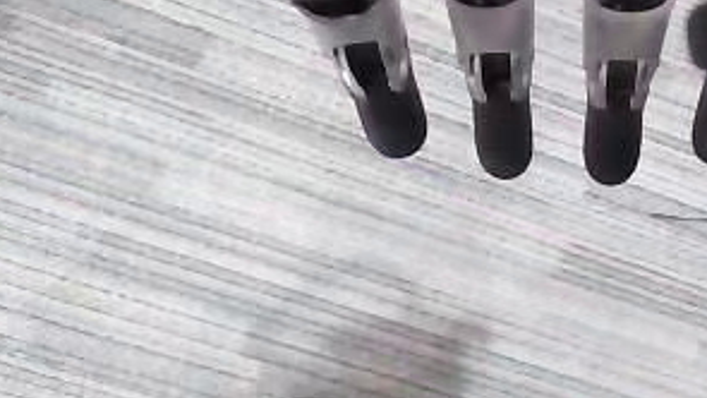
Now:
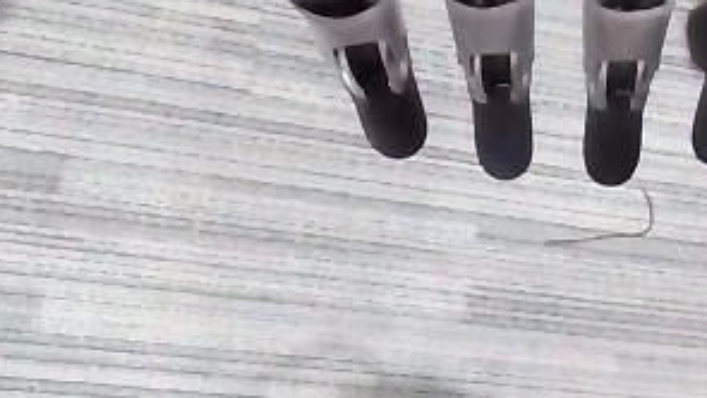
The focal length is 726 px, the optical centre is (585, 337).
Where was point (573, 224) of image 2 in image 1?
[684, 201]
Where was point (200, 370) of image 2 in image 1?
[296, 268]
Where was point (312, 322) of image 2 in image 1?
[409, 245]
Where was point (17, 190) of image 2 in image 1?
[161, 59]
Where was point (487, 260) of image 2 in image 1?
[589, 219]
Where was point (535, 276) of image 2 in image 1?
[634, 246]
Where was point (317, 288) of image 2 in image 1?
[420, 213]
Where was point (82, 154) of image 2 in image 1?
[226, 36]
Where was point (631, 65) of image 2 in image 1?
on the gripper
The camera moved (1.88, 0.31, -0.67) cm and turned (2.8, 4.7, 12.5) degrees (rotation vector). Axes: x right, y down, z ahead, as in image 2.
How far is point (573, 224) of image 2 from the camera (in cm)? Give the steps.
Match in image 1: (684, 201)
Lens distortion: small
Without the rotation = (684, 201) rotated by (-2.8, -4.7, -12.5) degrees = (596, 226)
Shift in x = 596 - 573 = 23 px
Pixels from centre = 596 - 585 = 11 px
Depth = (focal length * move right - pixels from centre * move ahead) / shift = (726 * 1.88 - 11 * (-0.67)) / 23 = (1364.88 - (-7.37)) / 23 = 1372.25 / 23 = 59.7 cm
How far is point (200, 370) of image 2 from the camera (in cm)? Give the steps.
Match in image 1: (296, 268)
Lens distortion: small
Without the rotation = (296, 268) rotated by (-2.8, -4.7, -12.5) degrees = (221, 375)
Shift in x = 221 - 200 = 21 px
Pixels from centre = 221 - 585 = -364 px
Depth = (focal length * move right - pixels from centre * move ahead) / shift = (726 * 1.88 - (-364) * (-0.67)) / 21 = (1364.88 - 243.88) / 21 = 1121 / 21 = 53.4 cm
